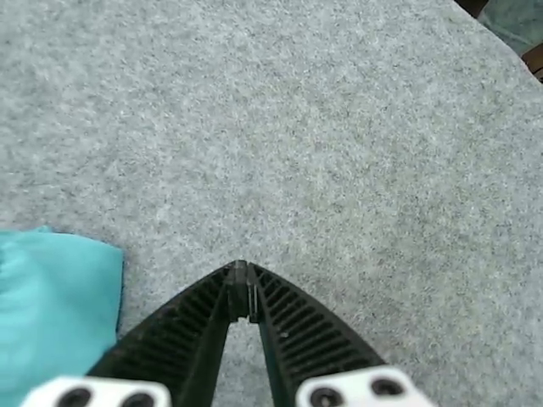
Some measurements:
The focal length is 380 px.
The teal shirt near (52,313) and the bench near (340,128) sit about 15 centimetres from each other.
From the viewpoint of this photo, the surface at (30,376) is 11 centimetres away.
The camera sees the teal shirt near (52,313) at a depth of 12 centimetres.
